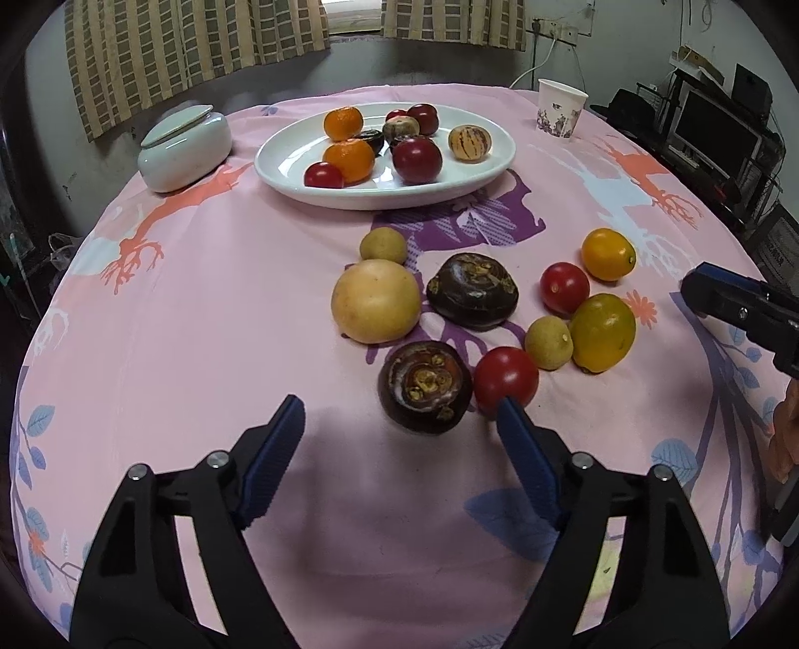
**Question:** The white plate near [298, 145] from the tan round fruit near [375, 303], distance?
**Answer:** 0.261 m

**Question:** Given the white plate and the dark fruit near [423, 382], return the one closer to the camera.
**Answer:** the dark fruit

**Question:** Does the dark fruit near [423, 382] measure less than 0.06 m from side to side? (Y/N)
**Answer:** Y

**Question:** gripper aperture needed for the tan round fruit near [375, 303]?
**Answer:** 0.045 m

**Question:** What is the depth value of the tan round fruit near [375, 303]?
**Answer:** 0.144 m

